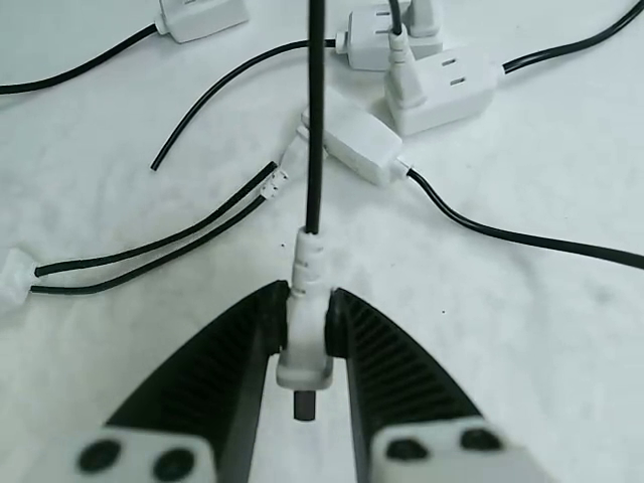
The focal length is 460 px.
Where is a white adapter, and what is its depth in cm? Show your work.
Position in the image: (188, 20)
Endpoints: (155, 21), (245, 21)
Apparent size = 245 - 155 = 90 px
True size ≈ 5.3 cm
Distance = focal length * true size / apparent size = 460 * 5.3 / 90 = 27.1 cm
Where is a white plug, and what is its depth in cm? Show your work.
Position in the image: (439, 90)
Endpoints: (386, 77), (487, 105)
Apparent size = sqrt((487 - 386)^2 + (105 - 77)^2) = 105 px
True size ≈ 5.3 cm
Distance = focal length * true size / apparent size = 460 * 5.3 / 105 = 23.2 cm
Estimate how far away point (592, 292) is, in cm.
19.1
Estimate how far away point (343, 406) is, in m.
0.193
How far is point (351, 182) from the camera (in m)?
0.229
